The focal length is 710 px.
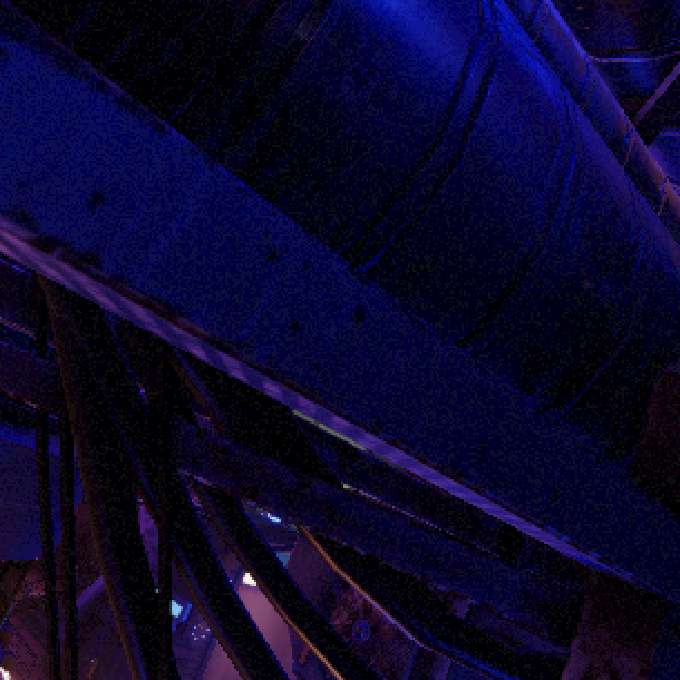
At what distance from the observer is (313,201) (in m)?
1.46

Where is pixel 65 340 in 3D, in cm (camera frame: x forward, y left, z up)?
(174, 69, 1)

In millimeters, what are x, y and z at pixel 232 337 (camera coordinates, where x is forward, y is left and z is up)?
(890, 137, 6)

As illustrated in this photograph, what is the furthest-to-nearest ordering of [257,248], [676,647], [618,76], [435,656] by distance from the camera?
1. [435,656]
2. [618,76]
3. [676,647]
4. [257,248]

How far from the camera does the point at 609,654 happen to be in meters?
1.97

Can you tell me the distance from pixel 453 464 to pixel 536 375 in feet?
3.14

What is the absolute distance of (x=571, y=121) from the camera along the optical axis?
2021 mm

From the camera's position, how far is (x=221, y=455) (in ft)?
6.68

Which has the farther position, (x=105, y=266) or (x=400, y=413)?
(x=400, y=413)

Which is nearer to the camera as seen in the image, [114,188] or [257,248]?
[114,188]

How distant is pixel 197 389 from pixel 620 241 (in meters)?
1.34

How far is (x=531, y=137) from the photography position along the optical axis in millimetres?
1783

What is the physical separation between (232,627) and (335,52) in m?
1.68

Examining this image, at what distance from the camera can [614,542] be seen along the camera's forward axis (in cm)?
169

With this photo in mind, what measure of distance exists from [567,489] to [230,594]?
1.12 metres

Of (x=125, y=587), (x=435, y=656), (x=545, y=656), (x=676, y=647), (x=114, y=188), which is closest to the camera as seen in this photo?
(x=114, y=188)

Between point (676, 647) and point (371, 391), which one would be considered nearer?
point (371, 391)

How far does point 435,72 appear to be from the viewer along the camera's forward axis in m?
1.51

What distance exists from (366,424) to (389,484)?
3141 millimetres

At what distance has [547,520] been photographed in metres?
1.48

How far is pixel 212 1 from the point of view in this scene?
3.80ft

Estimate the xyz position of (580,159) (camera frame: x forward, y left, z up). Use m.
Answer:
(1.97, -0.65, 0.50)

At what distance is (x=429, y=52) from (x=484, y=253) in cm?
52
